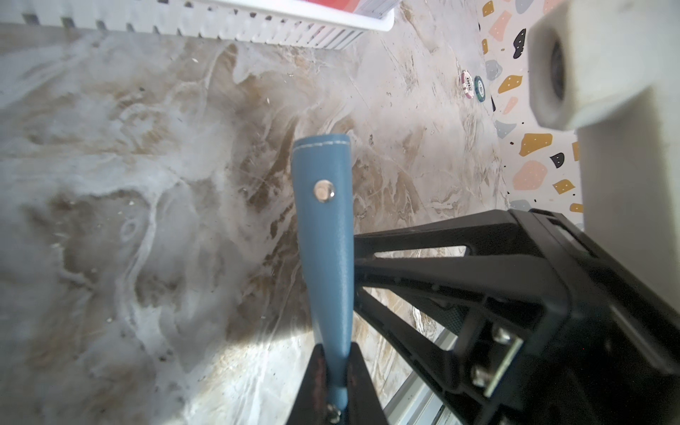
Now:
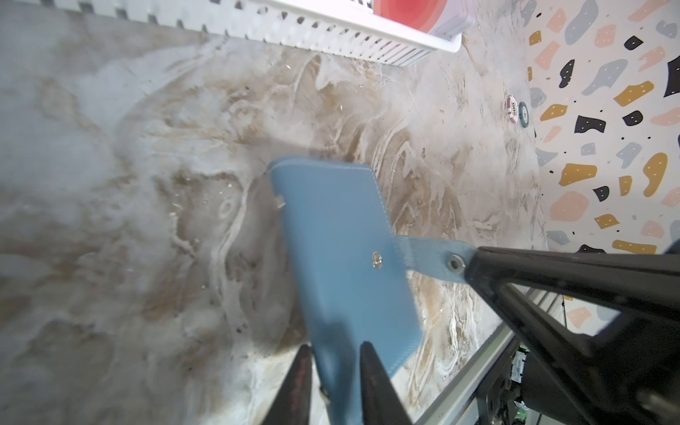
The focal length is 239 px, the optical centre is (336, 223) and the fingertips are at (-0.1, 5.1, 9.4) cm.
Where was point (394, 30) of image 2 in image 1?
[310, 11]
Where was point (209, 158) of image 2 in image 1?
[99, 176]
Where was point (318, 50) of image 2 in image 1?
[231, 39]
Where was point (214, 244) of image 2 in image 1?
[118, 272]
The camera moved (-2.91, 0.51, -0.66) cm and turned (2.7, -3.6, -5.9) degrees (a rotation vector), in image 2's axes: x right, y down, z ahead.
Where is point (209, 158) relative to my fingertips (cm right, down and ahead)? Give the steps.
Match in image 1: (99, 176)
Lens distortion: small
Corrected for the turn = (99, 176) rotated by (-2.7, 3.6, 5.9) degrees = (134, 168)
Parallax in x = 134 - 209 = -75 px
Pixels from centre = 134 - 336 = -202 px
Depth = (focal length * move right - pixels from centre * move ahead) / parallax = (239 * (-2.91) - (-202) * (-0.66)) / (-75) = (-695.49 - 133.32) / (-75) = -828.81 / (-75) = 11.1 cm
Right of the camera ≈ -6.0 cm
Down from the camera ≈ -2.8 cm
From the fingertips = (right, down, depth) - fingertips = (-6.0, -2.8, 11.1) - (-0.1, 5.1, 9.4) = (-5.9, -7.9, 1.7) cm
Between the fingers? no
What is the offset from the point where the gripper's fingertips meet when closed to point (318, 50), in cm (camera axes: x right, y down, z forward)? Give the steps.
Match in image 1: (231, 39)
Lens distortion: small
Corrected for the turn = (231, 39) rotated by (-2.7, 3.6, 5.9) degrees = (269, 52)
Parallax in x = 269 - 318 = -49 px
Pixels from centre = 269 - 336 = -67 px
Depth = (focal length * move right - pixels from centre * move ahead) / parallax = (239 * (-2.91) - (-67) * (-0.66)) / (-49) = (-695.49 - 44.22) / (-49) = -739.71 / (-49) = 15.1 cm
Right of the camera ≈ -1.1 cm
Down from the camera ≈ -10.2 cm
From the fingertips = (right, down, depth) - fingertips = (-1.1, -10.2, 15.1) - (-0.1, 5.1, 9.4) = (-1.0, -15.3, 5.7) cm
Between the fingers? no
